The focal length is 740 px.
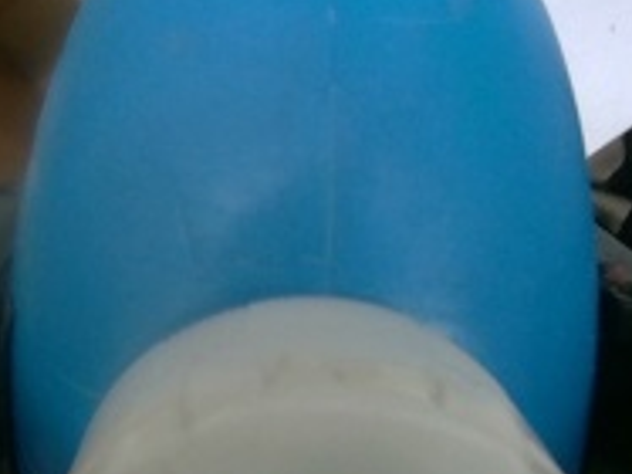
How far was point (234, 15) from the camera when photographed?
69 mm

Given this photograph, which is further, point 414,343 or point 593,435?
point 593,435

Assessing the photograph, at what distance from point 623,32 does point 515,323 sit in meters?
0.416

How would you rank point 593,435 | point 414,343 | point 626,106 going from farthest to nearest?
point 626,106, point 593,435, point 414,343

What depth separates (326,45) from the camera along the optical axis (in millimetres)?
69

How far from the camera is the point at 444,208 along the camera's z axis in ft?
0.230

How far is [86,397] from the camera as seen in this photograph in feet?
0.227

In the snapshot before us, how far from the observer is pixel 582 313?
78 mm

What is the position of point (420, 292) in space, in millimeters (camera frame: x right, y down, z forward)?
(9, 5, 69)

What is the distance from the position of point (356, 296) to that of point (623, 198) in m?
0.679

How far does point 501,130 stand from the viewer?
73 mm

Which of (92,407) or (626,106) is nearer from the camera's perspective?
(92,407)

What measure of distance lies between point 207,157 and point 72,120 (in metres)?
0.015

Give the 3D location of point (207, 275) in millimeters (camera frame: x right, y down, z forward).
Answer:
(-10, 4, 67)

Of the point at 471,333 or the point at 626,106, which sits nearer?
the point at 471,333

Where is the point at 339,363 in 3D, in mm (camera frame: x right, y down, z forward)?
(2, 10, 59)

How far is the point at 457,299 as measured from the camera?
0.070 metres

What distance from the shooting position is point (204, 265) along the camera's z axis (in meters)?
0.067

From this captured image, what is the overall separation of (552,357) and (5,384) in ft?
0.178

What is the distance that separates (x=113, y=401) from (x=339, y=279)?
2.2cm

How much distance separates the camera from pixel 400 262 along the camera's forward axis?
0.069 m

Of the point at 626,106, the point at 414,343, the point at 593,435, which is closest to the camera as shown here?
the point at 414,343
